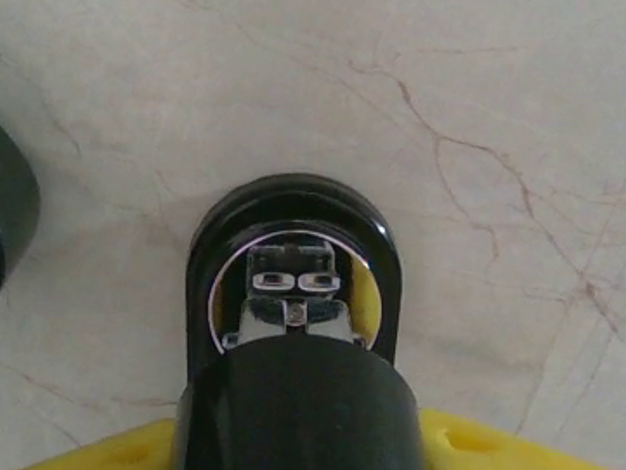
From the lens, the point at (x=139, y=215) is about 11.7 cm away.
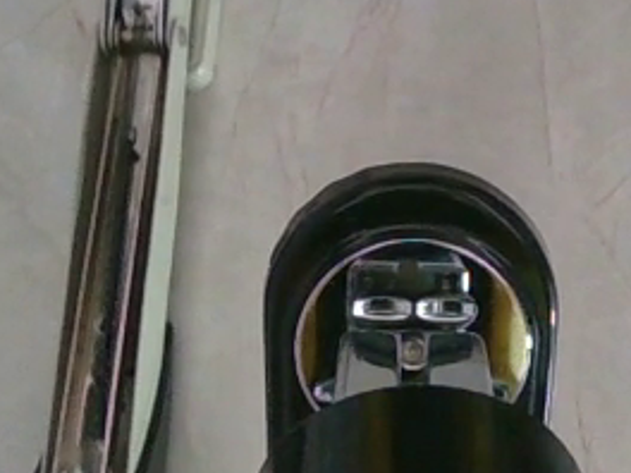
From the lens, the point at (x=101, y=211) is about 25.8 cm away.
